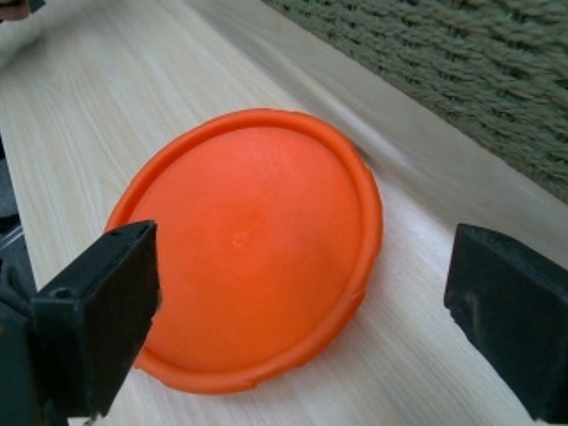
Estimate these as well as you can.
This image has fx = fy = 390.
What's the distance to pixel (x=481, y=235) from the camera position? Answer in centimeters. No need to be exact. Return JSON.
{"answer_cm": 9}
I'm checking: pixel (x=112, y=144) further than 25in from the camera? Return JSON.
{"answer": false}
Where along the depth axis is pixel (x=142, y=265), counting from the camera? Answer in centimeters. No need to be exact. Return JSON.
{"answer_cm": 8}
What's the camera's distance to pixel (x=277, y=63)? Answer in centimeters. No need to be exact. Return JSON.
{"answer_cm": 27}
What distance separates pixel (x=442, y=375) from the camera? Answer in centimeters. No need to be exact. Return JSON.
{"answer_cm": 15}
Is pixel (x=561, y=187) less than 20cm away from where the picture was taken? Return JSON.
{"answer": true}
